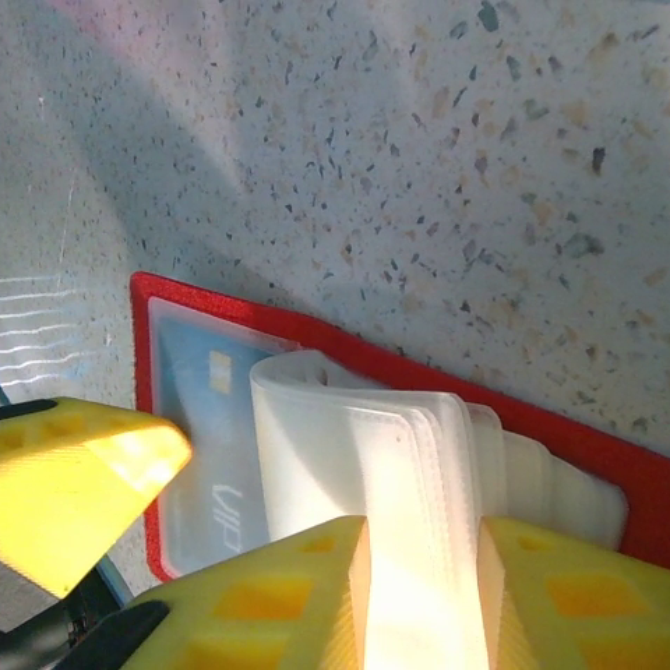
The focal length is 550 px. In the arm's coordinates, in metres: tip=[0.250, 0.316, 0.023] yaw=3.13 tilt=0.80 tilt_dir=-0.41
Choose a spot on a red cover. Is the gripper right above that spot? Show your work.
Red cover: pixel (666, 503)
Going straight down, the gripper lands at: (424, 543)
Offset right in the picture ~ 0.034 m
Offset up in the picture ~ 0.014 m
Picture right, in the arm's axes = (cos(yaw), sin(yaw)) = (cos(3.13), sin(3.13)) = (-1.000, 0.012)
Picture up, in the arm's axes = (-sin(yaw), cos(yaw)) = (-0.012, -1.000)
Move = offset right * picture right + offset up * picture up = 0.034 * (-1.000, 0.012) + 0.014 * (-0.012, -1.000) = (-0.034, -0.014) m
New position = tip + move = (0.250, 0.316) + (-0.034, -0.014) = (0.216, 0.302) m
Distance to move = sqrt((-0.034)**2 + (-0.014)**2) = 0.037 m
Lined up (within 0.02 m)? 0.037 >= 0.02, so no
